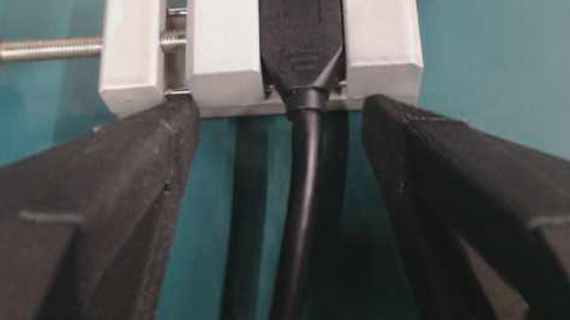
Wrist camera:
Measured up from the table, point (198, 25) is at 2.3 centimeters.
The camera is 16.0 centimeters above the table.
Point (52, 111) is 0.0 centimeters above the table.
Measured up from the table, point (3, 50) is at 1.8 centimeters.
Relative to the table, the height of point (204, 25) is 2.3 centimeters.
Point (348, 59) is 2.2 centimeters above the table.
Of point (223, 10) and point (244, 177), point (223, 10) is higher.
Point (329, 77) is 2.1 centimeters above the table.
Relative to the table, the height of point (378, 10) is 2.3 centimeters.
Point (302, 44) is 2.3 centimeters above the table.
